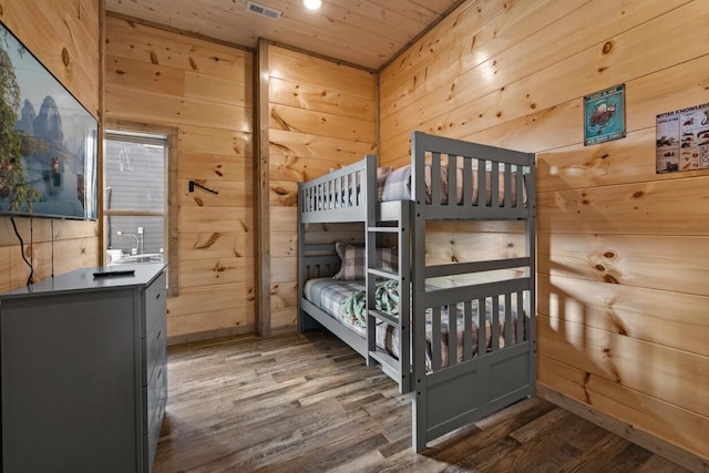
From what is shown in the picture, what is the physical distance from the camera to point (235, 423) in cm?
165

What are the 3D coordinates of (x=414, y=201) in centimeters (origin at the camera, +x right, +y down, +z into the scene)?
(29, -17, 147)

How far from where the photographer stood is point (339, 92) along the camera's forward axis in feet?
10.6

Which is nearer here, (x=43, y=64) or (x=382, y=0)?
(x=43, y=64)

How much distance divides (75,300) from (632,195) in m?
2.37

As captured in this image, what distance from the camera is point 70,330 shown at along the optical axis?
1.07 m

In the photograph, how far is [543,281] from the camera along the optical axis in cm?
187

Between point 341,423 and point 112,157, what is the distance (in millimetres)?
2691

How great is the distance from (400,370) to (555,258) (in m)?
1.13

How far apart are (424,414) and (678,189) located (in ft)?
4.94

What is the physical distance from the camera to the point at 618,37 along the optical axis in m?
1.51

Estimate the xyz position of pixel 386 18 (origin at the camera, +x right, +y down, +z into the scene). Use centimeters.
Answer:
(26, -182, 258)

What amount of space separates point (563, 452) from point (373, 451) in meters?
0.87

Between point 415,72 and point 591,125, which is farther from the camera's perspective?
point 415,72

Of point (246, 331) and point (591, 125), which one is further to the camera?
point (246, 331)

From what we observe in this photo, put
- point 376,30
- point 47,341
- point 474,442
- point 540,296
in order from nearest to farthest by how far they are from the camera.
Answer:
point 47,341 < point 474,442 < point 540,296 < point 376,30

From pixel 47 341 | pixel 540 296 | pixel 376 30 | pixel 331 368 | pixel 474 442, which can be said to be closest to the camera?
pixel 47 341

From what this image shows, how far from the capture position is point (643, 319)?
1.47m

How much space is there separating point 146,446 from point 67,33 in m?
1.95

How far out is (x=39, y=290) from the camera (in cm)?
104

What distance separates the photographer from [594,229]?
1.63 meters

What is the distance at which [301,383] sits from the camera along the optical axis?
2.05 meters

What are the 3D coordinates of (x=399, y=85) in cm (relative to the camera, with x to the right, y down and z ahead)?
(45, -152, 312)
